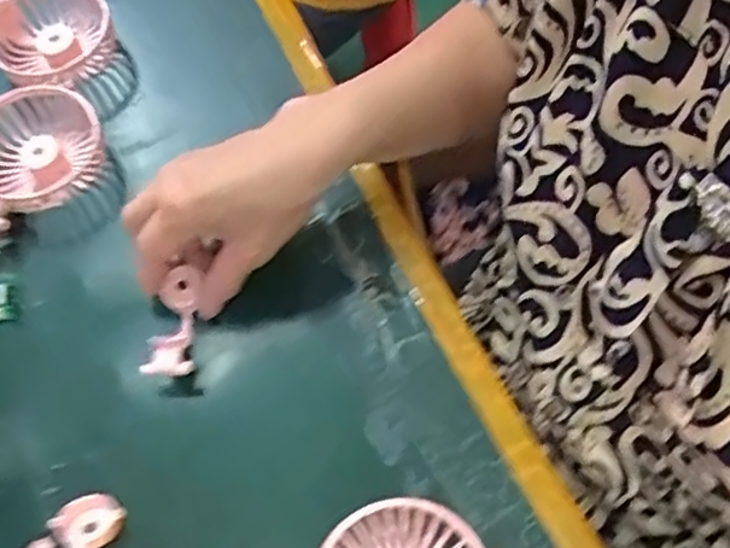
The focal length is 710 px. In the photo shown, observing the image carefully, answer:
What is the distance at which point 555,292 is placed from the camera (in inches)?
14.20

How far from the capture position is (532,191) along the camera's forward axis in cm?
34.7

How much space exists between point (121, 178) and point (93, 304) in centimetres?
9.4

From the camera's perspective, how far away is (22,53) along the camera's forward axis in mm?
526

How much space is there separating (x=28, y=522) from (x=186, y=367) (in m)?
0.121

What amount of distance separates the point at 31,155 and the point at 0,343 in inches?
5.13

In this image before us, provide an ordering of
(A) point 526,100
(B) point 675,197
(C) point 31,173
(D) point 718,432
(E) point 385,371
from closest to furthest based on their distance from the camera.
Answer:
(B) point 675,197
(D) point 718,432
(A) point 526,100
(E) point 385,371
(C) point 31,173

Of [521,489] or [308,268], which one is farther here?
[308,268]

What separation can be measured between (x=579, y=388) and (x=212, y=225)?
8.57 inches

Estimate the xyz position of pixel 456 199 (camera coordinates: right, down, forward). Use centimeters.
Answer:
(15.5, -12.5, 120.4)

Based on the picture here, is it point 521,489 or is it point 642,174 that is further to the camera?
point 521,489

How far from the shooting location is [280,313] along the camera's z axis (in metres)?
0.468

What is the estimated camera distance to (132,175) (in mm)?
505

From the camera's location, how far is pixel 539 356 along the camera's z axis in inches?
15.33

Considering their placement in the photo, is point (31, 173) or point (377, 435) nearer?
point (377, 435)

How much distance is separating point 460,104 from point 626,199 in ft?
0.550

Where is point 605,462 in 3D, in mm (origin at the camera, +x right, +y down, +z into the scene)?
(132, 104, 392)

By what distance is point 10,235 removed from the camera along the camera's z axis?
0.474 m

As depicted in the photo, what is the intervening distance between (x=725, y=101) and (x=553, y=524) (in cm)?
26.1

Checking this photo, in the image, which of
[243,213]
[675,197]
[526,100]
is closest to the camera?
[675,197]

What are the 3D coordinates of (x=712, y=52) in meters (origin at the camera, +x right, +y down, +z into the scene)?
(0.118, -0.075, 0.242)

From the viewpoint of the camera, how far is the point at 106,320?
467 millimetres

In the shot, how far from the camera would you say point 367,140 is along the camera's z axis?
0.421 meters
